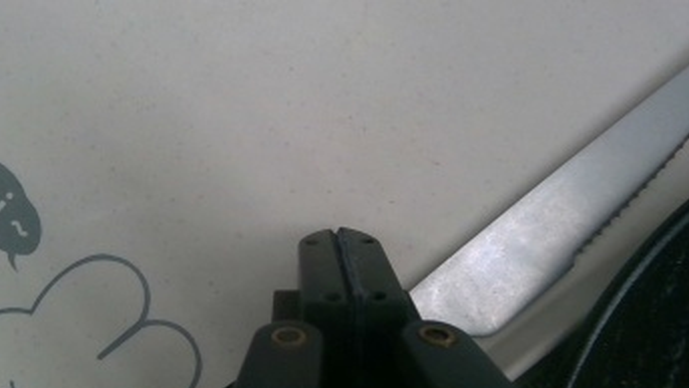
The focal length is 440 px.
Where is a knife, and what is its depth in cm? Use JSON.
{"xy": [503, 268], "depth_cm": 10.8}
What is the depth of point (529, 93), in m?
0.111
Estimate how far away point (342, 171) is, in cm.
11.4
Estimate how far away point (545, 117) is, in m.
0.110
